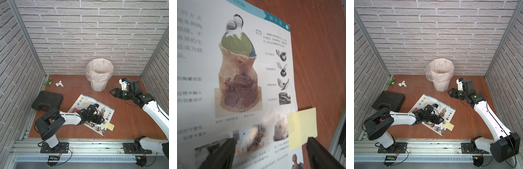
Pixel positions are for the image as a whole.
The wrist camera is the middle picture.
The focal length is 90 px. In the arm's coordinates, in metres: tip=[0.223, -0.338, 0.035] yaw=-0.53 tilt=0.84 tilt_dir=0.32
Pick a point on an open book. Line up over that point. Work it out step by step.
Open book: pixel (182, 58)
Spot straight below the gripper: (261, 132)
Offset right in the picture ≈ -0.075 m
Offset up in the picture ≈ 0.069 m
Picture right, in the arm's axes = (cos(yaw), sin(yaw)) = (cos(-0.53), sin(-0.53)) = (0.863, -0.506)
Picture up, in the arm's axes = (-sin(yaw), cos(yaw)) = (0.506, 0.863)
Move = offset right × picture right + offset up × picture up = -0.075 × (0.863, -0.506) + 0.069 × (0.506, 0.863) = (-0.030, 0.097) m
New position = tip + move = (0.223, -0.338) + (-0.030, 0.097) = (0.193, -0.241) m
Length of the move = √((-0.030)² + 0.097²) = 0.102 m
Lined up before moving (within 0.02 m)? 0.102 ≥ 0.02, so no
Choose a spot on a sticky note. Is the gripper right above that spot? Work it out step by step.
Sticky note: pixel (301, 127)
Spot straight below the gripper: (261, 132)
Offset right in the picture ≈ 0.076 m
Offset up in the picture ≈ -0.007 m (measured parallel to the ground, though from here the point appears above the landing spot)
Picture right, in the arm's axes = (cos(yaw), sin(yaw)) = (cos(-0.53), sin(-0.53)) = (0.863, -0.506)
Picture up, in the arm's axes = (-sin(yaw), cos(yaw)) = (0.506, 0.863)
Move = offset right × picture right + offset up × picture up = 0.076 × (0.863, -0.506) + (-0.007) × (0.506, 0.863) = (0.062, -0.044) m
New position = tip + move = (0.223, -0.338) + (0.062, -0.044) = (0.285, -0.382) m
Length of the move = √(0.062² + (-0.044)²) = 0.076 m
Lined up (within 0.02 m)? 0.076 ≥ 0.02, so no
